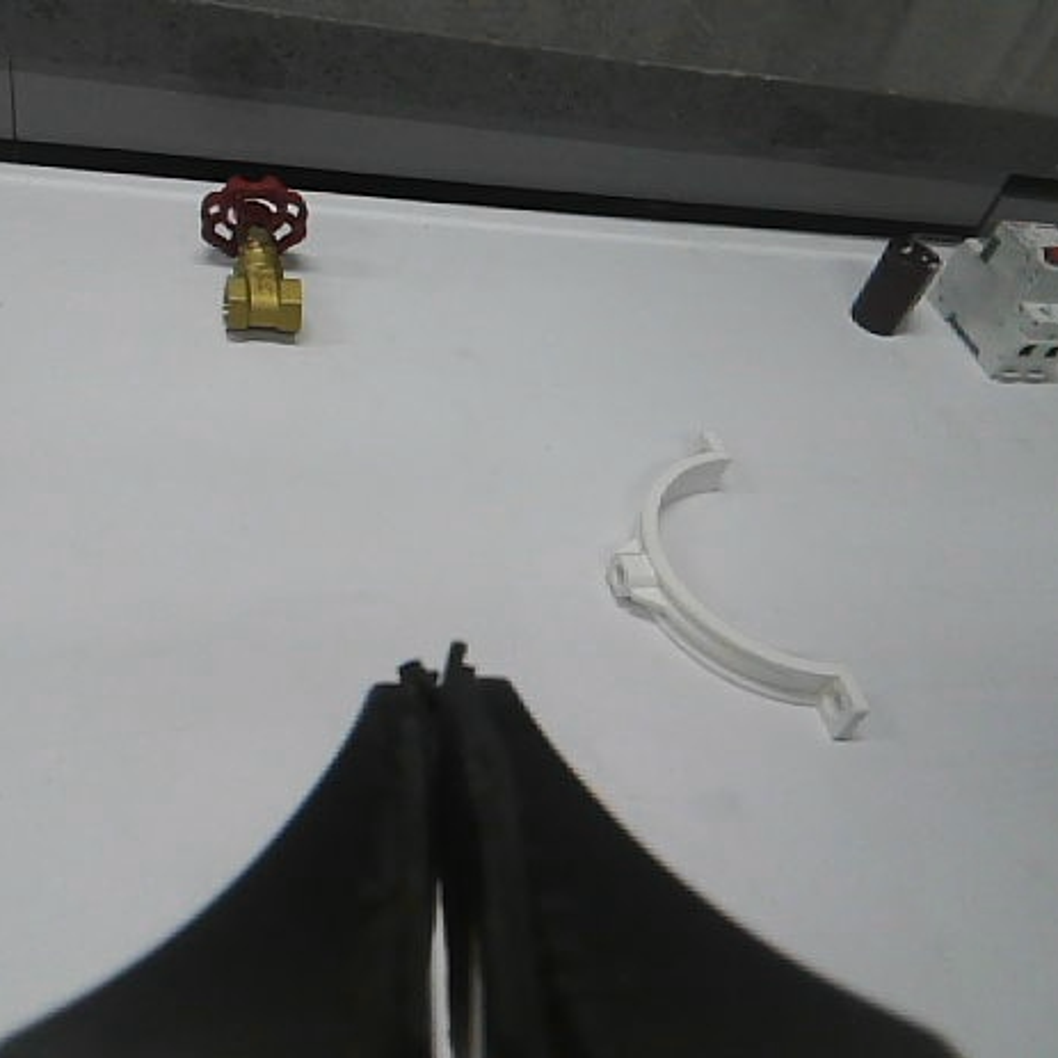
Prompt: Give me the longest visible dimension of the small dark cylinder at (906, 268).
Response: Physically, the small dark cylinder at (906, 268) is about 5.2cm in length.

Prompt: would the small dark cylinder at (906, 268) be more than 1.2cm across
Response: Yes

